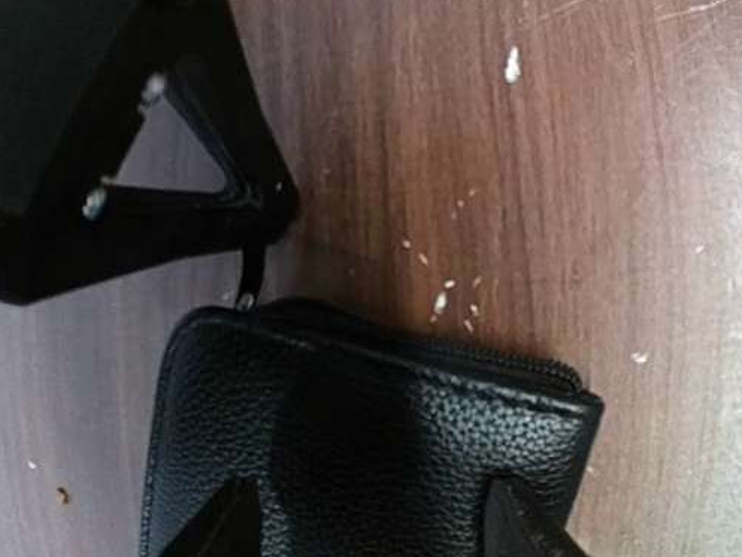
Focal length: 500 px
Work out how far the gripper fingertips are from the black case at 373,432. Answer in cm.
1.6 cm
